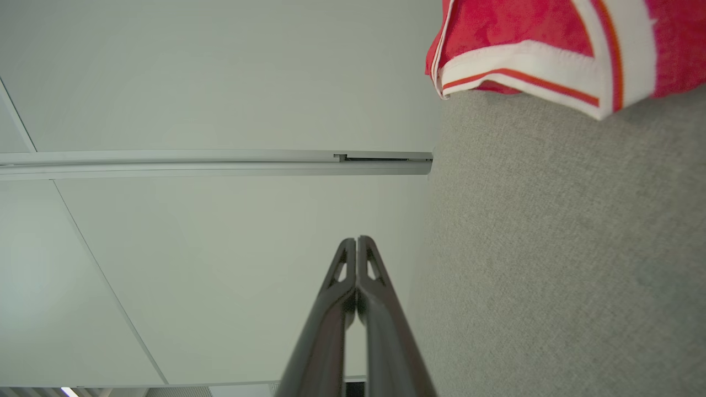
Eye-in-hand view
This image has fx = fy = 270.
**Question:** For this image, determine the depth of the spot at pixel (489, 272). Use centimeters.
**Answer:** 21.4 centimeters

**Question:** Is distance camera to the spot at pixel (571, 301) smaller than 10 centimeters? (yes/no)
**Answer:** no

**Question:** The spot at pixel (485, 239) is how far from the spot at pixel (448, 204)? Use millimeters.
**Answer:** 88 millimeters

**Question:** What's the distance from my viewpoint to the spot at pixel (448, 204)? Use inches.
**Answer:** 11.9 inches

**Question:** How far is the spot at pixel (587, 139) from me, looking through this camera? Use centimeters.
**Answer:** 13.3 centimeters

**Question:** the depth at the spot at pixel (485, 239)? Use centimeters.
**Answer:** 22.1 centimeters

